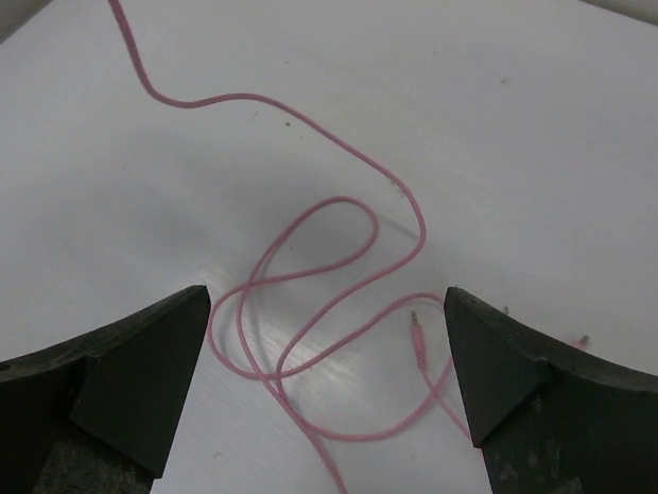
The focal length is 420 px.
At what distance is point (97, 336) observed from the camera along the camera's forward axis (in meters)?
0.098

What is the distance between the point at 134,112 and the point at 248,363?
1.040 feet

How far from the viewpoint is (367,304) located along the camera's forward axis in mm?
356

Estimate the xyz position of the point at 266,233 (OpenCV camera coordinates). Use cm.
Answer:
(-5.8, -1.3, 39.4)

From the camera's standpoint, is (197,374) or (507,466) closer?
(507,466)

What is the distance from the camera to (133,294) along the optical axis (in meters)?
0.387

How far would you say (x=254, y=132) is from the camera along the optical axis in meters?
0.440

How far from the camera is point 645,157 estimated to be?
0.373 metres

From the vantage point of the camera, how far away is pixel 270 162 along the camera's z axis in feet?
1.389

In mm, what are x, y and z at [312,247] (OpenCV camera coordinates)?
(-15, 0, 383)

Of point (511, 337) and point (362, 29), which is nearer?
point (511, 337)

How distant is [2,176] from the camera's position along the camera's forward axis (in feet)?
1.508

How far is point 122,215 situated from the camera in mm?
421

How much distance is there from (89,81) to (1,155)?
12.8 cm

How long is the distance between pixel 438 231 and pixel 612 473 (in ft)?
1.052

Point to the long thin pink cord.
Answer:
(358, 155)

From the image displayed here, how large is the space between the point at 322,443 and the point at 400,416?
0.209 feet

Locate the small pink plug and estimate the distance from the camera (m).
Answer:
[416,336], 0.339 m

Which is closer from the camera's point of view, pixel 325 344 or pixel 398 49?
pixel 325 344
